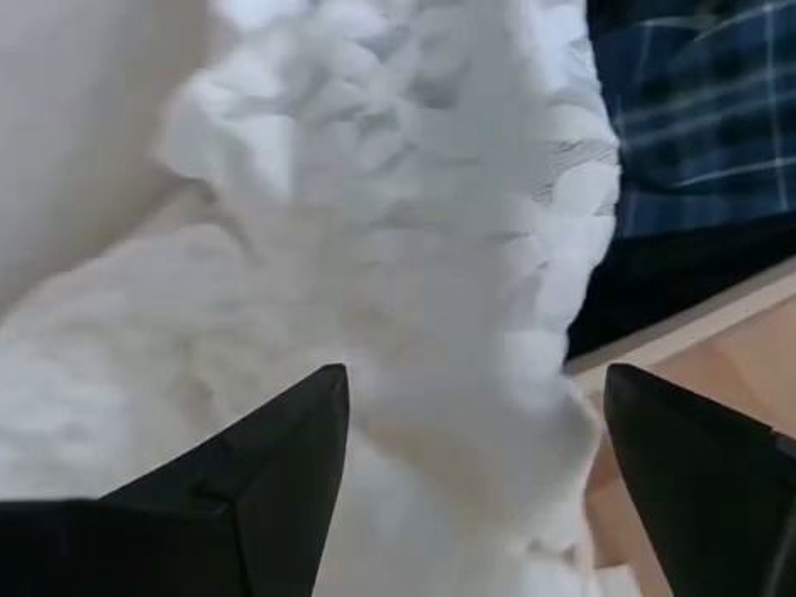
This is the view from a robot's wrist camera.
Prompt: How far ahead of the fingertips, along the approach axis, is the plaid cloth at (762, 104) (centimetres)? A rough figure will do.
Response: About 5 cm, forward only.

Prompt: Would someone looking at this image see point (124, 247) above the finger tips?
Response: Yes.

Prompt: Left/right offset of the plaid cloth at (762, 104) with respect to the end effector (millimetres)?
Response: 74 mm to the right, more or less.

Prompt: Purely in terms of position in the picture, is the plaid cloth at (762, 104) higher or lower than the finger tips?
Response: In the picture, the plaid cloth at (762, 104) appears higher than the finger tips.

